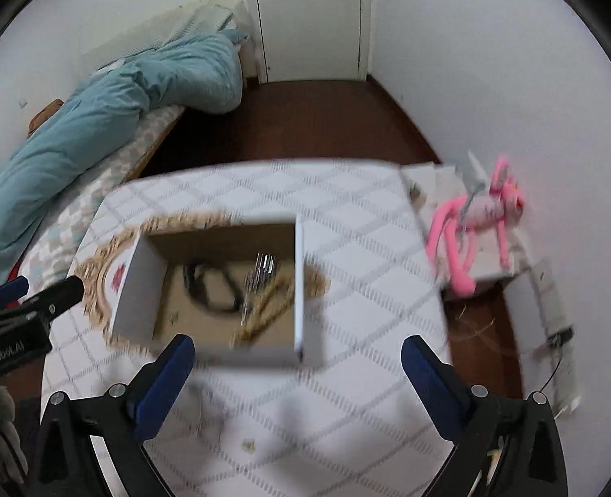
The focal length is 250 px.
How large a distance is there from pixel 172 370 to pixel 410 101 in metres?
1.58

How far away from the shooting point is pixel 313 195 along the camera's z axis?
349mm

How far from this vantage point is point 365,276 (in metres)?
0.28

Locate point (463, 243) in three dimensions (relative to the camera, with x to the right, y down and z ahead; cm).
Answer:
(44.3, -2.2, 60.3)

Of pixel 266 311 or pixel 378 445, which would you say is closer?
pixel 378 445

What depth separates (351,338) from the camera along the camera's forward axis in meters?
0.24

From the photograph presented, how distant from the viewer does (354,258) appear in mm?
290

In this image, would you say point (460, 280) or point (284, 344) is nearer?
point (284, 344)

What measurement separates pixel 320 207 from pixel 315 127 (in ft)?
3.79

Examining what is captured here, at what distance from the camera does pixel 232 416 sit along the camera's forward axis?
7.59 inches

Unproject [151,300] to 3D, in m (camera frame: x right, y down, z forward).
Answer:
(-0.177, 0.057, 0.242)

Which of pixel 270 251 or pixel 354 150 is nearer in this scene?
pixel 270 251

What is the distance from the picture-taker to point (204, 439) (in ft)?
0.58

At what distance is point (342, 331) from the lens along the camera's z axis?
0.791 feet

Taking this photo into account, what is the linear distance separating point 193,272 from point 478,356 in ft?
2.64

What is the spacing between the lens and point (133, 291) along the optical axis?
0.21 m

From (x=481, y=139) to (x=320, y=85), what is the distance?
1.50m

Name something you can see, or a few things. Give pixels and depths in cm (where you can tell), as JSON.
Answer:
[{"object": "black watch", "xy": [212, 288], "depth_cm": 26.9}, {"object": "quilted white table", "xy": [364, 249], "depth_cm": 29.6}, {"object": "open cardboard box", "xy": [137, 290], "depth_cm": 21.9}, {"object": "pink plush toy", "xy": [483, 211], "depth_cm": 57.1}, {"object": "gold bead bracelet", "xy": [267, 310]}, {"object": "silver chain", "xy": [261, 270]}]
